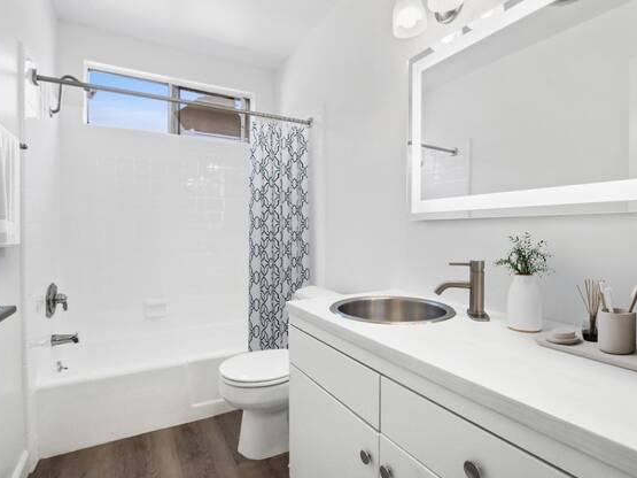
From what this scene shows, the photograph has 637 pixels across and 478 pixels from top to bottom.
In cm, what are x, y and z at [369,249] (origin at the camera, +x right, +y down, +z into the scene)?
(28, 6, 198)

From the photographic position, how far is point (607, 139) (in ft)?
3.24

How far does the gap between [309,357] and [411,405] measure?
52cm

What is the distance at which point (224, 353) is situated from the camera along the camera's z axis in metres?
2.32

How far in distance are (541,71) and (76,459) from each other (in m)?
2.66

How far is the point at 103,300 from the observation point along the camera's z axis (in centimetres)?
271

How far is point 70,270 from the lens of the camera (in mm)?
2603

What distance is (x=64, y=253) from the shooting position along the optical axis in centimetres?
258

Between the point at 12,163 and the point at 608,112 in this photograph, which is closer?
the point at 608,112

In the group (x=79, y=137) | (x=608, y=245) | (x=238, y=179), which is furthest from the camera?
(x=238, y=179)

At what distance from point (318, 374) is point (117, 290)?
2.15 metres

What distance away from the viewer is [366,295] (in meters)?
1.56

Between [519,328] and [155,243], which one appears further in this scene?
[155,243]

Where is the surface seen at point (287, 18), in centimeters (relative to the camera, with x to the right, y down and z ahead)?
(-21, -152, 247)

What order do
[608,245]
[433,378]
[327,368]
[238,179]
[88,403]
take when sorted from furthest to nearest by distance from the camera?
[238,179], [88,403], [327,368], [608,245], [433,378]

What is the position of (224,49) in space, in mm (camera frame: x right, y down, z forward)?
(-765, -1537, 2926)

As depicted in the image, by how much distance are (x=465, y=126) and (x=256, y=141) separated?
1405 millimetres

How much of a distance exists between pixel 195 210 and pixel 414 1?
223 cm

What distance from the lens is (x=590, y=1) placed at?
3.39ft

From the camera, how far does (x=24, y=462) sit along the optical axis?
1.67 meters

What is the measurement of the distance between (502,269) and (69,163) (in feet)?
9.36

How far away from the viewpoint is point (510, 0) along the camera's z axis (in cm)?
123

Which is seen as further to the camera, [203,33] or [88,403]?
[203,33]
